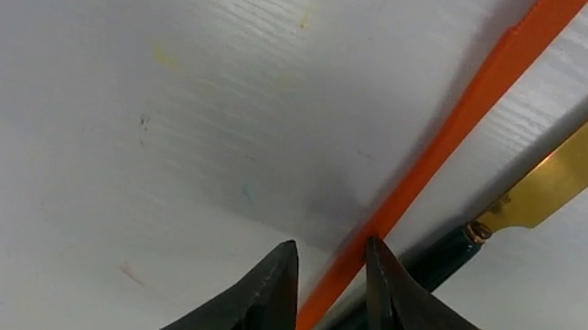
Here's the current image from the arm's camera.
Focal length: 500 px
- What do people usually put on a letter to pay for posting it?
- A postage stamp
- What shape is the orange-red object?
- Long and thin
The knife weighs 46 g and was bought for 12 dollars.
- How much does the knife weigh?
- 46 g
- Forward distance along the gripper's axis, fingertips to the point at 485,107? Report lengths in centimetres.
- 1.5 cm
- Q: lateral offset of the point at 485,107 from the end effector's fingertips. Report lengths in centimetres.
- Right by 4.0 cm
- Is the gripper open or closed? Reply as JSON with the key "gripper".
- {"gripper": "open"}
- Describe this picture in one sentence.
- A black two-fingered gripper is above a pale, marked surface with a long orange-red stick-like object and a gold-bladed knife with a dark handle.
